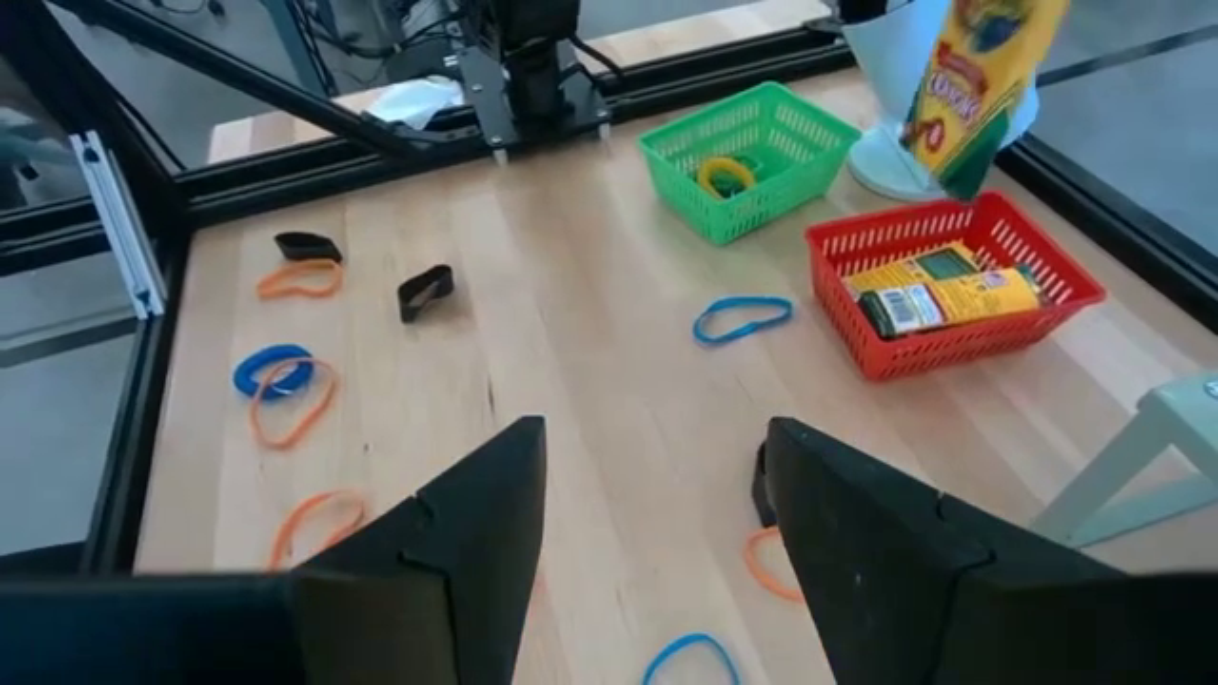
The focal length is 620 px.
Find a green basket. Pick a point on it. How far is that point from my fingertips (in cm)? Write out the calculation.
Where the fingertips would meet: pixel (666, 445), depth ≈ 10.9 cm
Green basket: pixel (764, 124), depth ≈ 57.6 cm
Forward = object depth - fingertip depth = 57.6 - 10.9 = 46.7 cm
Right of the fingertips ≈ 13.7 cm
Down from the fingertips ≈ -22.0 cm
Straight-line distance = sqrt(forward^2 + right^2 + down^2) = sqrt(46.7^2 + 13.7^2 + (-22.0)^2) = 53.4 cm
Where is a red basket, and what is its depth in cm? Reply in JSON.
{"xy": [857, 244], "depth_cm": 44.9}
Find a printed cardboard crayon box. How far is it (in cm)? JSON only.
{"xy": [996, 37], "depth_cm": 27.5}
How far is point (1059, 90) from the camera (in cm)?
205.9
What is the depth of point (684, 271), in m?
0.49
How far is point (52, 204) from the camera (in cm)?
59.0
